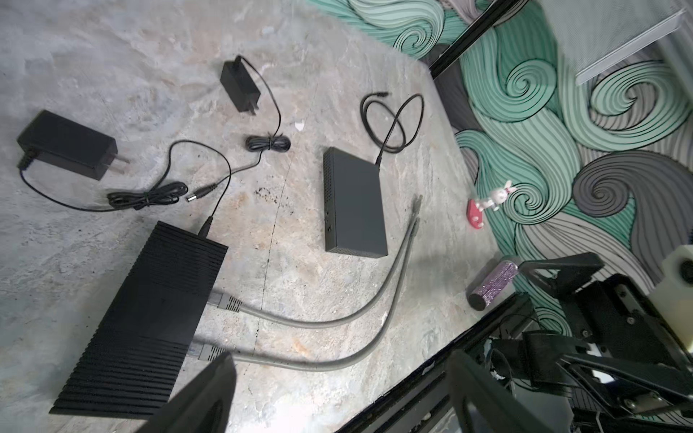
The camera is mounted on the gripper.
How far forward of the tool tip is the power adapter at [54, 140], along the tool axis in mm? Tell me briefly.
Approx. 152 mm.
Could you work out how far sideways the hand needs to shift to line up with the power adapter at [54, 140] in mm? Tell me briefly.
Around 237 mm to the left.
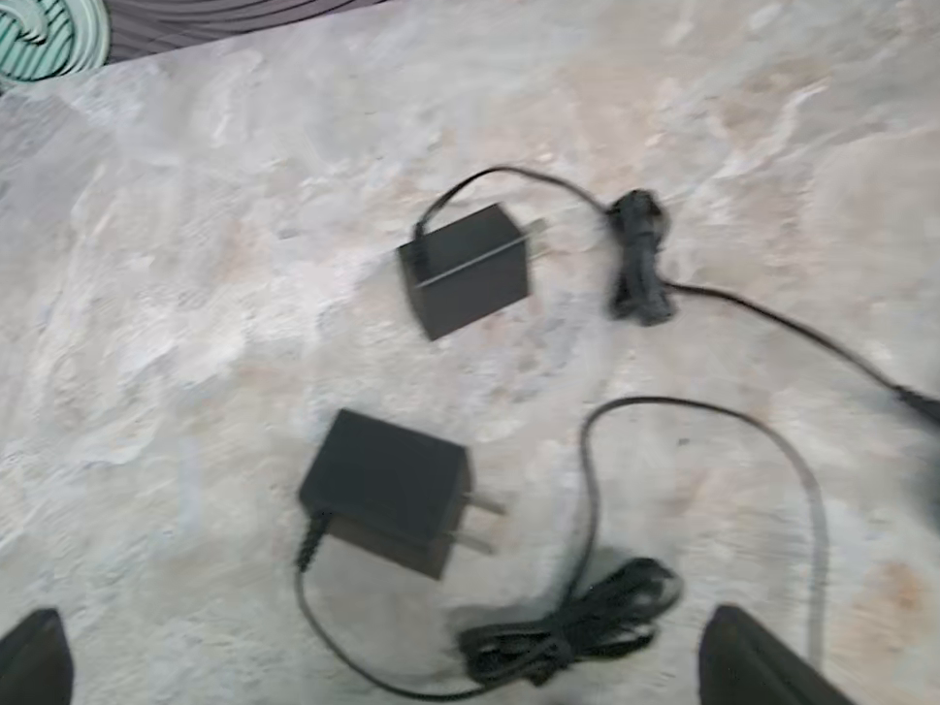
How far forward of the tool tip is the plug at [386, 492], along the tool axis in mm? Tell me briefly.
Approx. 96 mm.
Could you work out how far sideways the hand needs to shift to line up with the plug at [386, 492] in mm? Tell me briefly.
Around 3 mm to the right.
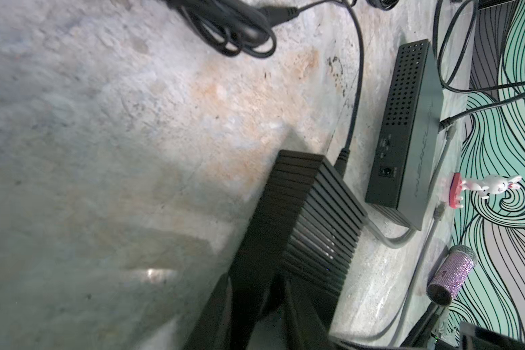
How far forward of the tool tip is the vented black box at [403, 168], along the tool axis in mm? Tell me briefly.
Approx. 107 mm.
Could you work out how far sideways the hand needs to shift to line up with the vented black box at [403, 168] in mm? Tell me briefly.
Around 129 mm to the right.
